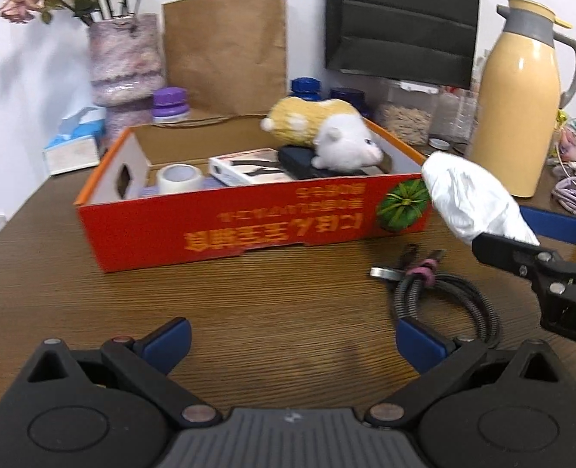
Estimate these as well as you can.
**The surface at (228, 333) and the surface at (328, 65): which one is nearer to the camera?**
surface at (228, 333)

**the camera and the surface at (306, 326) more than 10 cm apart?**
Yep

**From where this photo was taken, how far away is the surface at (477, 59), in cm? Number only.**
53.5

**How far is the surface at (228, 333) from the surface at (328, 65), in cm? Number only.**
50.9

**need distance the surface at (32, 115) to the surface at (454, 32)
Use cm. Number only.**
87.0

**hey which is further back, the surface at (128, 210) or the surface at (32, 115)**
surface at (32, 115)

